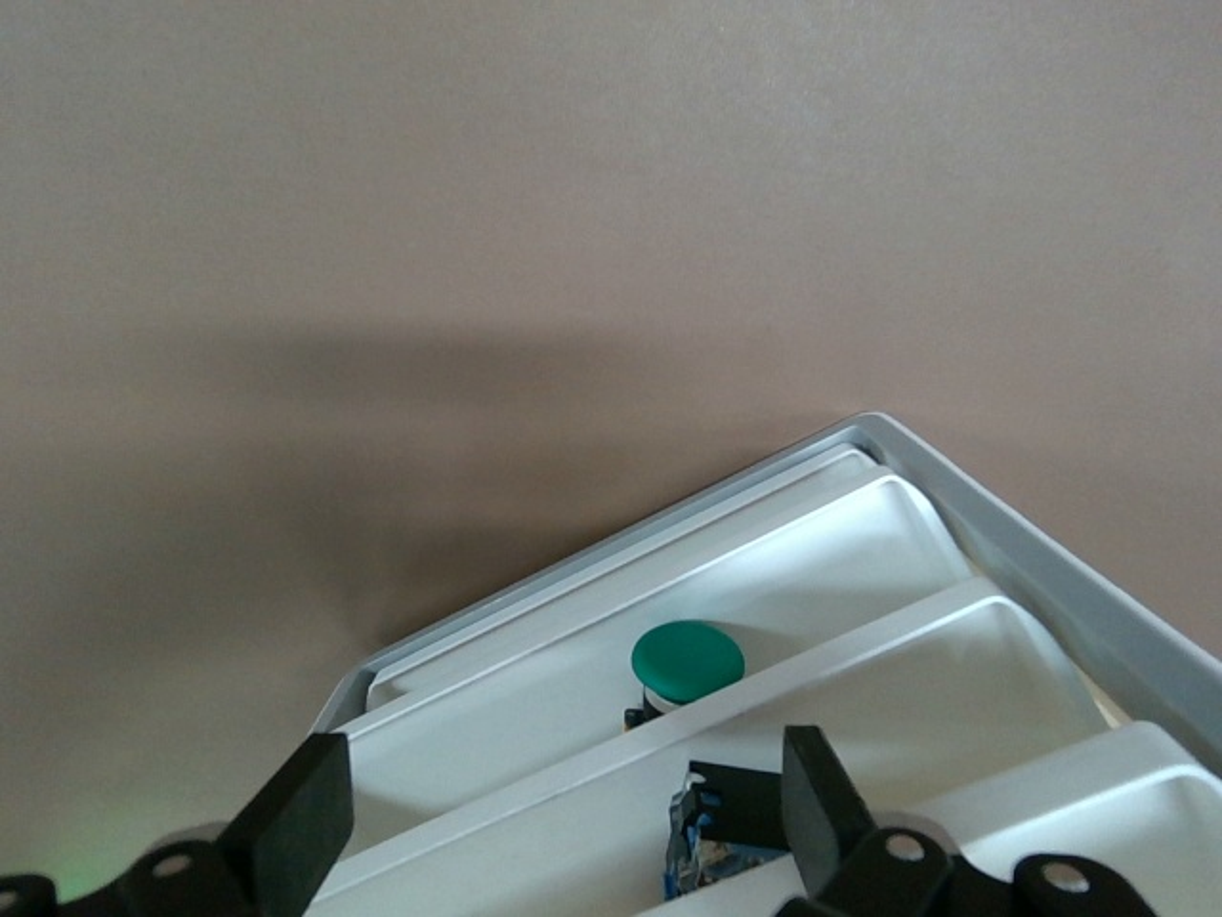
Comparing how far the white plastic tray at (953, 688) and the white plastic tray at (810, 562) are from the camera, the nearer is the white plastic tray at (953, 688).
